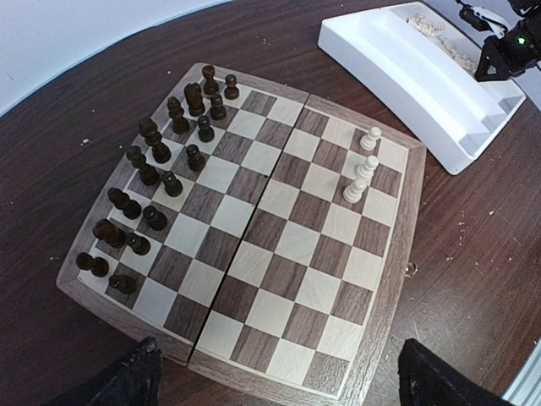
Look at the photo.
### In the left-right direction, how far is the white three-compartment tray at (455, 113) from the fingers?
24.0 centimeters to the right

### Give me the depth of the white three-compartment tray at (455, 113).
32.7 centimeters

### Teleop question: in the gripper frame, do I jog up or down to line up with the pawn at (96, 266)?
down

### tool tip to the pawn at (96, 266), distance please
18.0 centimeters

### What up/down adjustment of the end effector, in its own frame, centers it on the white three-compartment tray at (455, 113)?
7.5 centimeters up

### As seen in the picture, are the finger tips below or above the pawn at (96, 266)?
below

